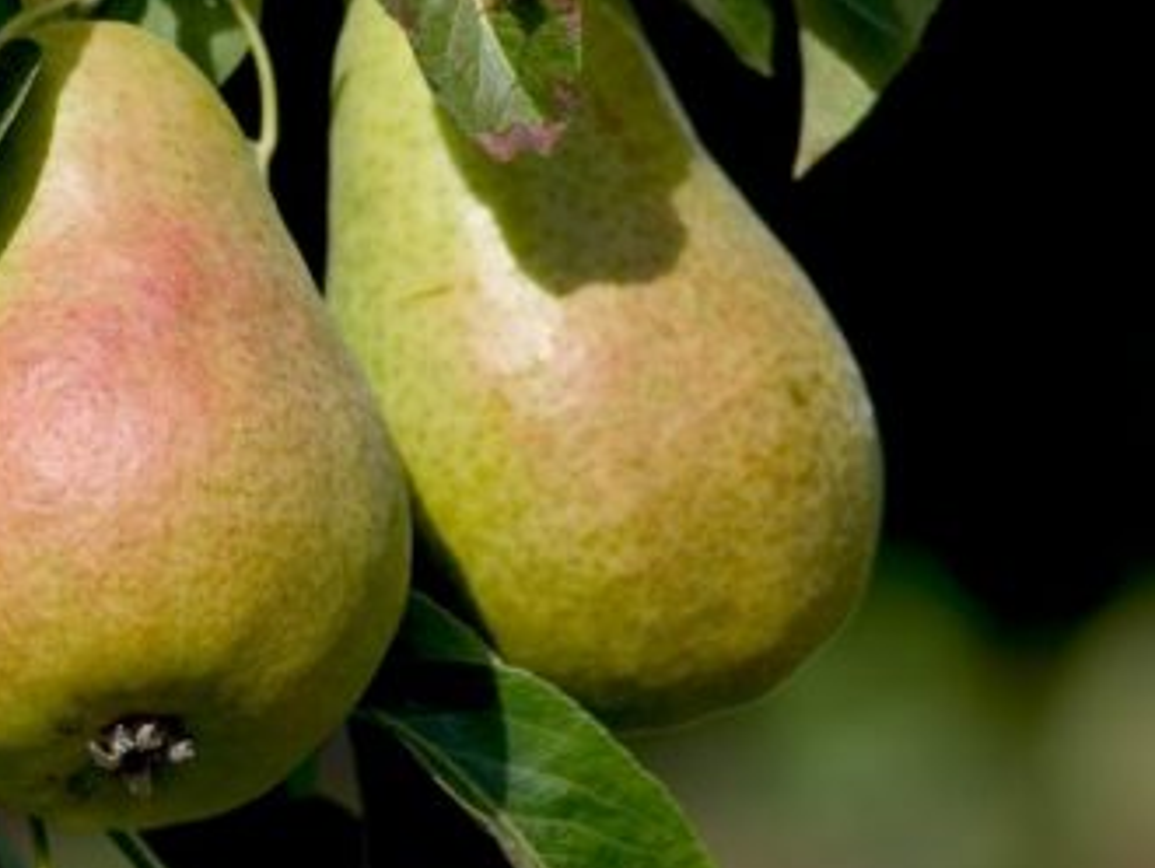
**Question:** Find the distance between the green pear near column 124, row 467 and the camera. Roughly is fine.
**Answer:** 23 in.

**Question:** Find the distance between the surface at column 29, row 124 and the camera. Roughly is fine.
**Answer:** 24 in.

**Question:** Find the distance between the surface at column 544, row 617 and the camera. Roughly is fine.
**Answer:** 25 in.

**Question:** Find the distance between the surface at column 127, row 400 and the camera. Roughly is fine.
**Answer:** 23 in.

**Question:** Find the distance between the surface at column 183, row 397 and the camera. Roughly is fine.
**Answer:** 23 in.

